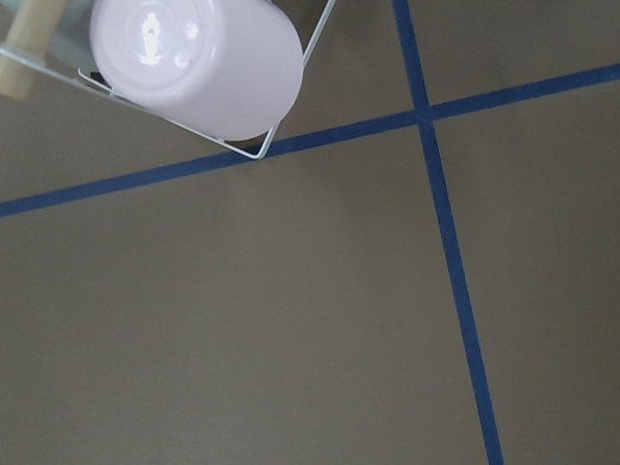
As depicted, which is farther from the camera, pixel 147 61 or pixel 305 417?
pixel 305 417

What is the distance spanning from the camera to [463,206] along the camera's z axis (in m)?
0.363

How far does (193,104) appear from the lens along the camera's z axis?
0.731 ft

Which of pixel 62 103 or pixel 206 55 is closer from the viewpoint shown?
pixel 206 55

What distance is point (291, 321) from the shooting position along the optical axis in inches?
15.02

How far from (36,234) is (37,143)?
0.063m

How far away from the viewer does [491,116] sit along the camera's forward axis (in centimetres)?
35.6

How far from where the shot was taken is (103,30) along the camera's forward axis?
219 millimetres

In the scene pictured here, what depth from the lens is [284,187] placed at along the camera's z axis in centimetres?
37.4

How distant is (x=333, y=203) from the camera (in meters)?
0.371

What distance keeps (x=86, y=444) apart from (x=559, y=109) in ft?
1.312

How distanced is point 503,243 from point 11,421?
37.2 centimetres

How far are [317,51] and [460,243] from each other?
0.518ft

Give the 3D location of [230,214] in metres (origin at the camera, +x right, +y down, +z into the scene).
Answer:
(-0.054, -0.013, 0.379)

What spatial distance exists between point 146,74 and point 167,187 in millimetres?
173

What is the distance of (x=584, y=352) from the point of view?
36.3cm

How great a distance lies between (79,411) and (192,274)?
0.433 feet

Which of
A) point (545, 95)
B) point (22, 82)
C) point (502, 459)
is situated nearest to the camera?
point (22, 82)

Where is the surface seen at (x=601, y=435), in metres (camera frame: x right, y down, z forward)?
(0.196, 0.137, 0.367)

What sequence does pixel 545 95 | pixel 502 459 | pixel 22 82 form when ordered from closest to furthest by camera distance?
pixel 22 82
pixel 545 95
pixel 502 459

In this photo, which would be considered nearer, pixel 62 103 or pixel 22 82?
pixel 22 82

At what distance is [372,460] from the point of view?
384 millimetres

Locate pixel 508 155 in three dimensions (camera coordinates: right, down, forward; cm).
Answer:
(12.9, -5.0, 35.7)
